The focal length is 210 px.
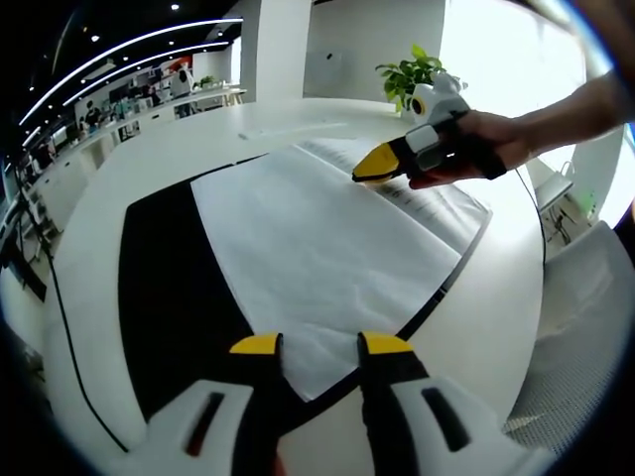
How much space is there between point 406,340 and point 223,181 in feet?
0.885

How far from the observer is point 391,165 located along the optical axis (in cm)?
19.3

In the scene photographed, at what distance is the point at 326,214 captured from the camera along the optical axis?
21.0 cm

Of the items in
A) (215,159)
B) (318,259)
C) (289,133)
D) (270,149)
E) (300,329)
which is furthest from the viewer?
(289,133)

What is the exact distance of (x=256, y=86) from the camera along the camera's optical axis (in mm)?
2055

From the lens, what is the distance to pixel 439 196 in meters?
0.252

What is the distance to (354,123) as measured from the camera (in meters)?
0.546

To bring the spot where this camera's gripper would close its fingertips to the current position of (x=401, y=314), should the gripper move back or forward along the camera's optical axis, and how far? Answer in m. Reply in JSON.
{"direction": "forward", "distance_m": 0.022}

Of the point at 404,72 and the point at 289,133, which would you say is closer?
the point at 289,133

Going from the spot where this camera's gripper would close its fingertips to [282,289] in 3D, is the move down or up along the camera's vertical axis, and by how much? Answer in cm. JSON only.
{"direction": "up", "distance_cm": 2.1}

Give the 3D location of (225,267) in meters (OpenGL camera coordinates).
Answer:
(-0.077, -0.024, -0.158)

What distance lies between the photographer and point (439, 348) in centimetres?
12.0

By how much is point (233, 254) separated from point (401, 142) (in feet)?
0.621

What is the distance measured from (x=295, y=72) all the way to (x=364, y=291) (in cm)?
312.7

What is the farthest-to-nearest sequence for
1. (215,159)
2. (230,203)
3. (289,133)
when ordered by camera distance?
(289,133)
(215,159)
(230,203)

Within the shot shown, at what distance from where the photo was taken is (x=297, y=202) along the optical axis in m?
0.221

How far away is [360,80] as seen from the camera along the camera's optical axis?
228.9 cm

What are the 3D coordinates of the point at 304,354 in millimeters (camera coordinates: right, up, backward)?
(-10, -72, -114)

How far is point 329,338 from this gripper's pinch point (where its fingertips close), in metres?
0.010

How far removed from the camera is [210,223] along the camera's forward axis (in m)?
0.193

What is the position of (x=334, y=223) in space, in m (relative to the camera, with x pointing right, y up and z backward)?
(0.014, 0.014, -0.201)

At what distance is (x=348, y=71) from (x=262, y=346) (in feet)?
10.957

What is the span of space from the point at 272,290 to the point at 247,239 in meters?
0.059

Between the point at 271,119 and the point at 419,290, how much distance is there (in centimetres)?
58.3

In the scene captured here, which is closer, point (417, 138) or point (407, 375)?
point (407, 375)

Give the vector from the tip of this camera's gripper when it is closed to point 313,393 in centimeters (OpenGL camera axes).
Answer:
(-0.8, -3.2, 1.8)

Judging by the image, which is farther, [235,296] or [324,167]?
[324,167]
